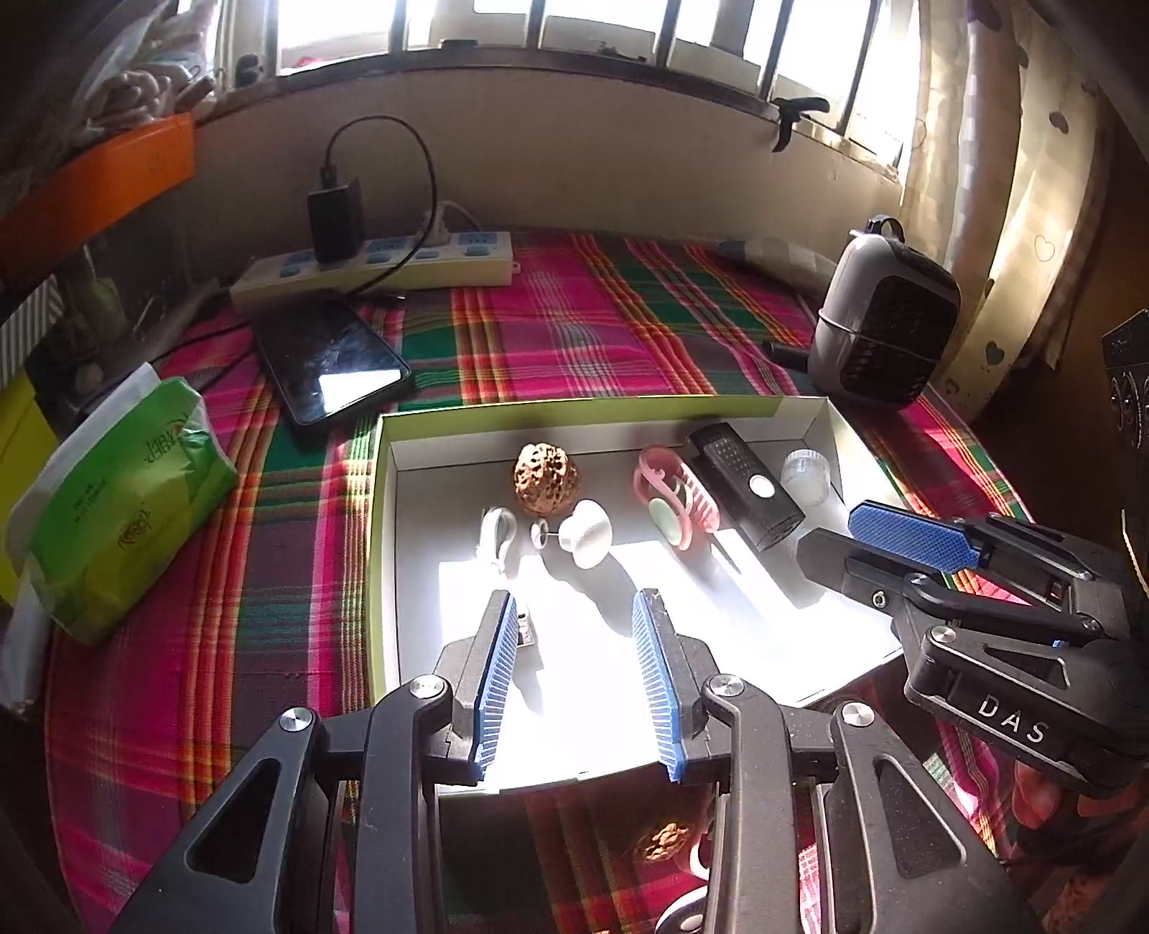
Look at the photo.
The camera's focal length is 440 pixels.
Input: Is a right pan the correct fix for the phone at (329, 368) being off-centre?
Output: No
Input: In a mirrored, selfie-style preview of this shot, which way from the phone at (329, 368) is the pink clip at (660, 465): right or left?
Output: Left
